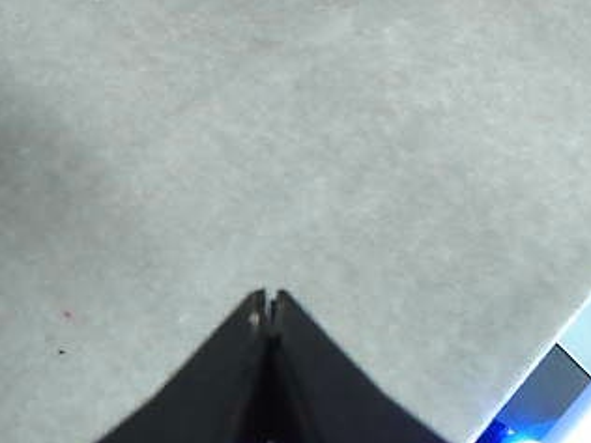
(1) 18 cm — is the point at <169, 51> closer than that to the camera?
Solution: No
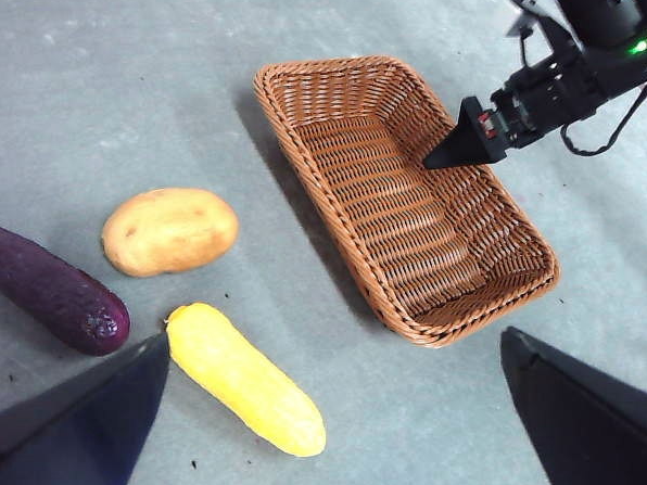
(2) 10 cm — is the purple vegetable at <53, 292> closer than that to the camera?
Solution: No
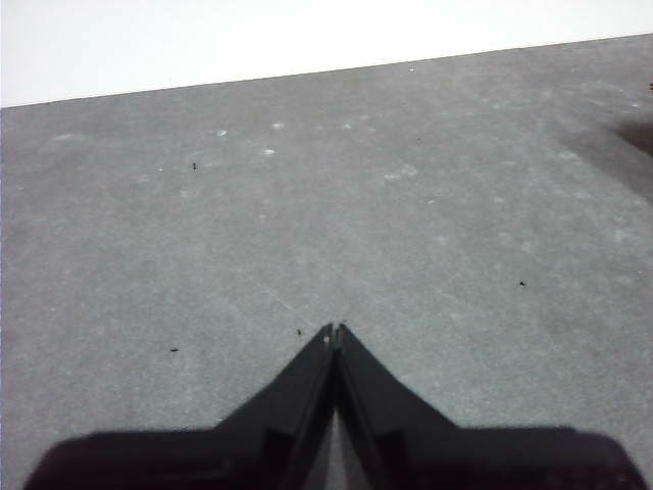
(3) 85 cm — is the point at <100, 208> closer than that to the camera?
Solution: Yes
